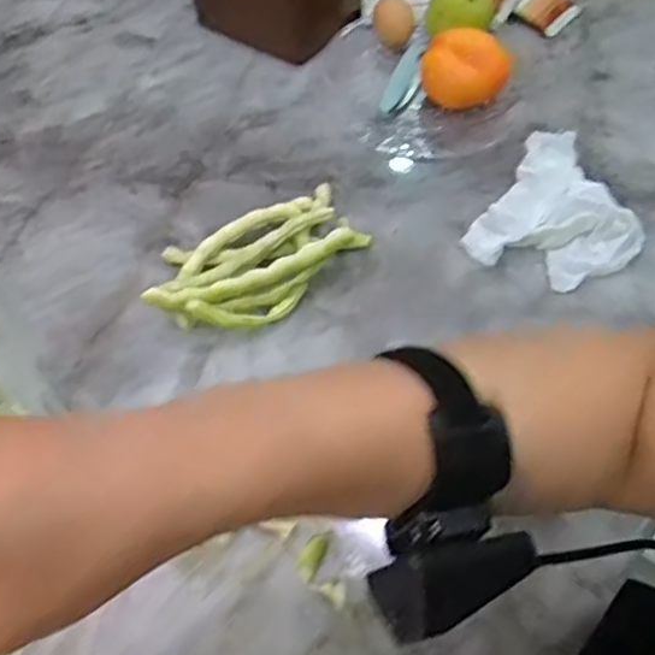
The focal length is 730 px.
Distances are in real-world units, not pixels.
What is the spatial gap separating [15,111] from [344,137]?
12.77 inches

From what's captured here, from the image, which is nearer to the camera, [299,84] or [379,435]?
[379,435]

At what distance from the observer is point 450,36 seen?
0.626 metres

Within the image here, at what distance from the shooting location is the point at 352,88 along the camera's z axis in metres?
0.674

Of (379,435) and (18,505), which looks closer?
(18,505)

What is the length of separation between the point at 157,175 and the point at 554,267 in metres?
0.346

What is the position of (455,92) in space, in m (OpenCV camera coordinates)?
(0.116, -0.213, 0.646)

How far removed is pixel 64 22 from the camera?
2.583ft

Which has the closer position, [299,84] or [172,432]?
[172,432]

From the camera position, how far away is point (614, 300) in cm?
52.9

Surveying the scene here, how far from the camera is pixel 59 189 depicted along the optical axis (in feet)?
2.084

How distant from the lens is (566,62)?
0.684m

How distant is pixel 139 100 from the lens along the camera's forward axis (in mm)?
697

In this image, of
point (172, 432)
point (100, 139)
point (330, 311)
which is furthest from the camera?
point (100, 139)

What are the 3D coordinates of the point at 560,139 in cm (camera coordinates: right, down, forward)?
(20.3, -16.4, 62.1)

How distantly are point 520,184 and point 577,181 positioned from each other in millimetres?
46

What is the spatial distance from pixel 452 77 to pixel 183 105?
0.255 m

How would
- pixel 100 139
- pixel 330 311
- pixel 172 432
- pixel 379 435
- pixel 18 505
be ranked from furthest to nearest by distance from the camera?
pixel 100 139 > pixel 330 311 > pixel 379 435 > pixel 172 432 > pixel 18 505

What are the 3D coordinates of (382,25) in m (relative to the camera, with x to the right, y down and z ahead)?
(0.054, -0.299, 0.705)

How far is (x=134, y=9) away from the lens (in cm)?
78.8

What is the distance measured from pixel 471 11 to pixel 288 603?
0.536 m

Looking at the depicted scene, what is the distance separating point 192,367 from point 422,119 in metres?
0.308

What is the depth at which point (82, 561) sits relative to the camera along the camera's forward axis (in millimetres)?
223
